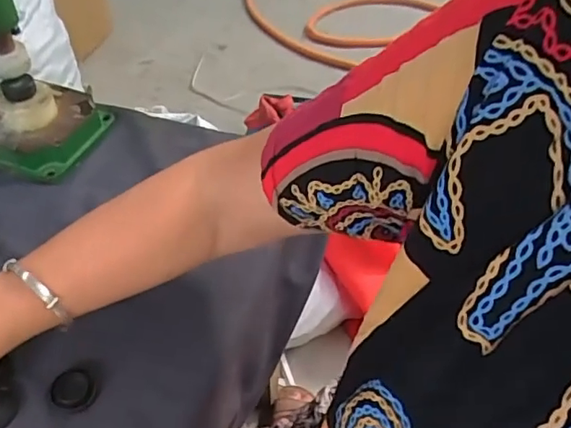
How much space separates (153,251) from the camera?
14.61 inches

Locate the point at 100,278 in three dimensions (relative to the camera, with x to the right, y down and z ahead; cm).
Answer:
(-12.8, 4.4, 36.0)

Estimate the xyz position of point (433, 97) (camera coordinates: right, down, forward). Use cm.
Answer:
(6.5, -5.1, 25.6)

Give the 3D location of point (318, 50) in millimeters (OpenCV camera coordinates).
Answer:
(95, -500, 1744)

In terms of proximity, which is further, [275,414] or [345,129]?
[275,414]

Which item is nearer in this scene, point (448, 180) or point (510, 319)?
point (510, 319)

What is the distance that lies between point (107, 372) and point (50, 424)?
0.171ft

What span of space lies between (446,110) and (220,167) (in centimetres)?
16.1

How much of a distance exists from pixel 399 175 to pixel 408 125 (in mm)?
26

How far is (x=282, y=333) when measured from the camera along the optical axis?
1.843 ft

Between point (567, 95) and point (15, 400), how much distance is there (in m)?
0.373

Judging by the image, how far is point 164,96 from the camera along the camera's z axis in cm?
149.3

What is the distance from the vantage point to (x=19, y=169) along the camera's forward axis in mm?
522

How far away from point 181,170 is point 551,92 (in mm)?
235

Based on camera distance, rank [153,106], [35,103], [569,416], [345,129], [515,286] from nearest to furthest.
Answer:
1. [569,416]
2. [515,286]
3. [345,129]
4. [35,103]
5. [153,106]

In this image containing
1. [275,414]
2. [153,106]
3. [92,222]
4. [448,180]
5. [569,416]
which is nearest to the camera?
[569,416]

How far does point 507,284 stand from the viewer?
21.9 centimetres

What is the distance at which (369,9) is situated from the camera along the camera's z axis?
2.013 meters

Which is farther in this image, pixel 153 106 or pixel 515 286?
pixel 153 106

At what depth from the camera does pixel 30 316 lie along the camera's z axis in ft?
1.120

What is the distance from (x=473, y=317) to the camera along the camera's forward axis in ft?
0.758

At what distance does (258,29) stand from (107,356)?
1.557m

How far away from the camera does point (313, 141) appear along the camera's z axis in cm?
30.7
